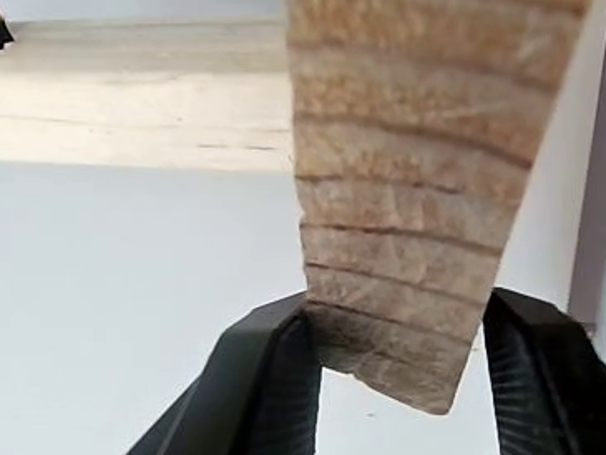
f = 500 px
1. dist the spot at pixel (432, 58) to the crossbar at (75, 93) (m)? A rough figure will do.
0.09 metres
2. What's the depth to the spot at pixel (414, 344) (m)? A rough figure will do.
0.08 metres
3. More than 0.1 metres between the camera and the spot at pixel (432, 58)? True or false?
False
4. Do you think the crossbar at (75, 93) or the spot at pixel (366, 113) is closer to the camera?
The spot at pixel (366, 113)
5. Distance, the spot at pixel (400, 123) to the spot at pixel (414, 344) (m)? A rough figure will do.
0.04 metres
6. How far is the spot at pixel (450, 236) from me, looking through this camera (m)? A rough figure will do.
0.07 metres
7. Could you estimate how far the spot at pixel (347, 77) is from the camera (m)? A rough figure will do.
0.06 metres
